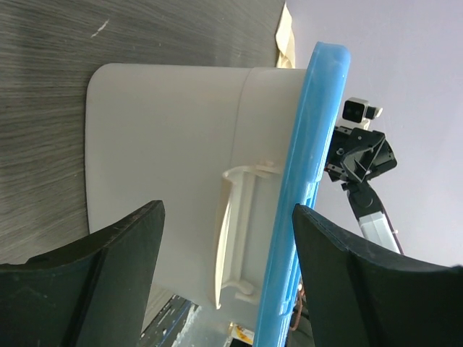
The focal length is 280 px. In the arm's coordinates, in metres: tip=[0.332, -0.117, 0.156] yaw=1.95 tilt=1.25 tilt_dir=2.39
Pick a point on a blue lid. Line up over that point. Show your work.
Blue lid: pixel (323, 84)
Going straight down, the gripper lands at: (219, 205)
Error right in the picture ≈ 0.035 m
Error up in the picture ≈ 0.059 m
Picture right, in the arm's axes = (cos(yaw), sin(yaw)) = (cos(1.95), sin(1.95)) = (-0.370, 0.929)
Picture up, in the arm's axes = (-sin(yaw), cos(yaw)) = (-0.929, -0.370)
Move = error right · picture right + error up · picture up = 0.035 · (-0.370, 0.929) + 0.059 · (-0.929, -0.370) = (-0.068, 0.011) m
Goal = tip + move = (0.332, -0.117) + (-0.068, 0.011) = (0.264, -0.106) m
Distance to move = √((-0.068)² + 0.011²) = 0.069 m
Lined up already (within 0.02 m)? 0.069 ≥ 0.02, so no
